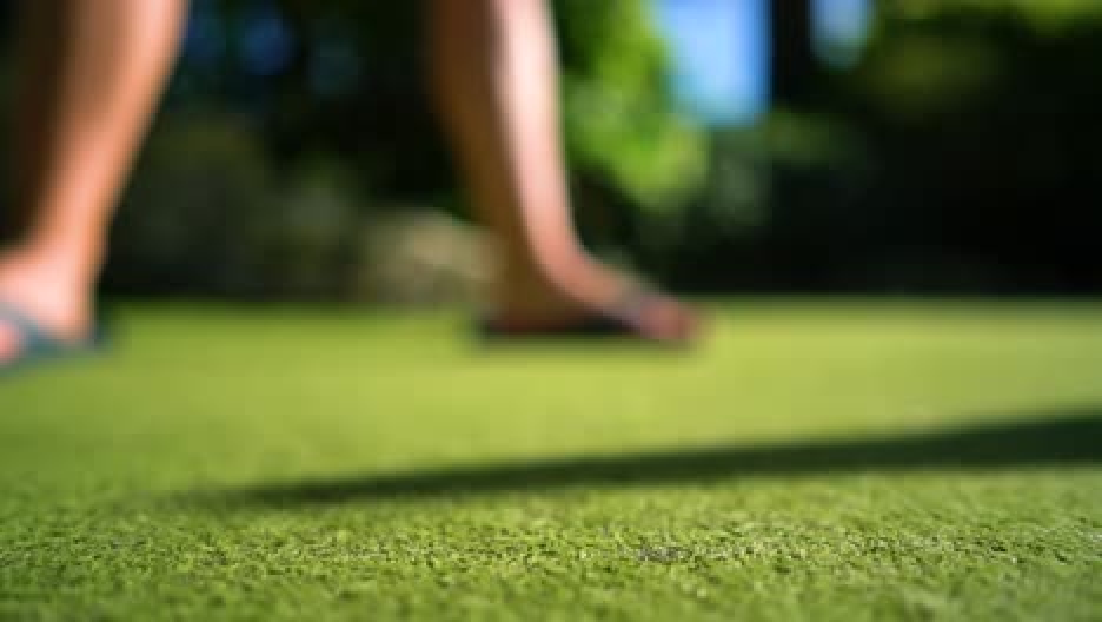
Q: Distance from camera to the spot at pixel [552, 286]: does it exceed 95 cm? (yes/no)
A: yes
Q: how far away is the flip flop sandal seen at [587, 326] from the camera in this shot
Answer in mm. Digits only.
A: 1908
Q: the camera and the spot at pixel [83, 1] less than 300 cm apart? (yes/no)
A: yes
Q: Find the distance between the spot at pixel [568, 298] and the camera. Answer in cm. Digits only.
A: 191.1
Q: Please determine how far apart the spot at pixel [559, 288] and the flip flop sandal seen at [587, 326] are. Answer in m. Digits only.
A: 0.056
